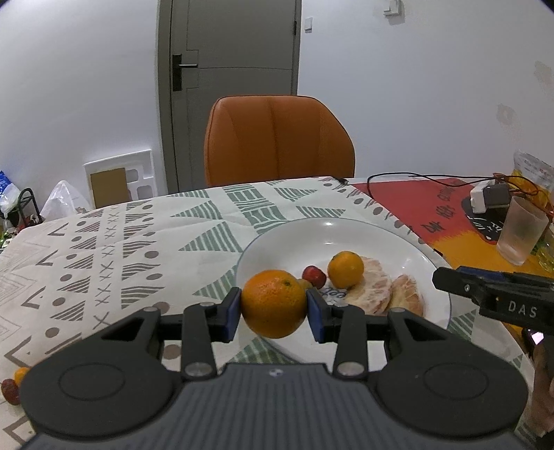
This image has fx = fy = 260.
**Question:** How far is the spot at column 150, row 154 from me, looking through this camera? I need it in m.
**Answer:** 1.406m

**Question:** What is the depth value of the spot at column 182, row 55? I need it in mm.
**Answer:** 1202mm

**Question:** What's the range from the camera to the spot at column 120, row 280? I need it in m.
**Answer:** 0.244m

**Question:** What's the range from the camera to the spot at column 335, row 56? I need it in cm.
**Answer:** 114.6cm

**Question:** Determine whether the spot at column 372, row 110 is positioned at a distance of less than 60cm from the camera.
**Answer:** no

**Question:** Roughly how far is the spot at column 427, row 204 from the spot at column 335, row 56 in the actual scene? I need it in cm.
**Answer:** 108.5cm

